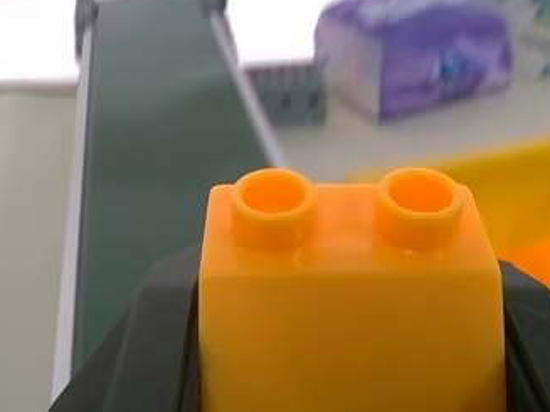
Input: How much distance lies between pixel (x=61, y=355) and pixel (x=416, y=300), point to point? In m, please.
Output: Approximately 0.159 m
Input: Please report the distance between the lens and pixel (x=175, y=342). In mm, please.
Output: Approximately 67 mm
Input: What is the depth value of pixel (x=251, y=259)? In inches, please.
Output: Approximately 2.8 in
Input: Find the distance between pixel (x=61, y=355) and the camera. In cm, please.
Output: Approximately 20.1 cm
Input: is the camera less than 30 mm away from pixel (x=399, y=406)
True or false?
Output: False
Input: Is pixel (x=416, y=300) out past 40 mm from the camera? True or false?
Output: True
